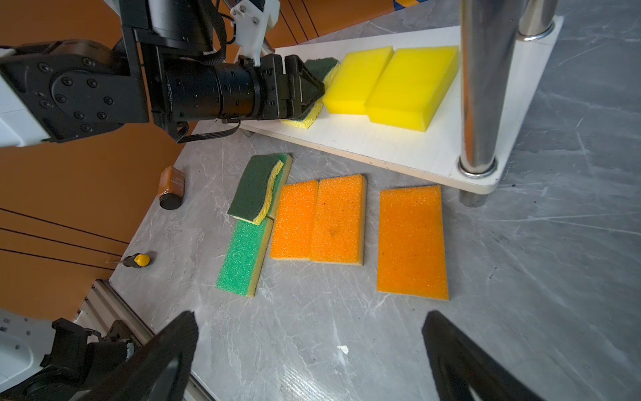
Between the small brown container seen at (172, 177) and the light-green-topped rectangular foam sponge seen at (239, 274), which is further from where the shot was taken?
The small brown container.
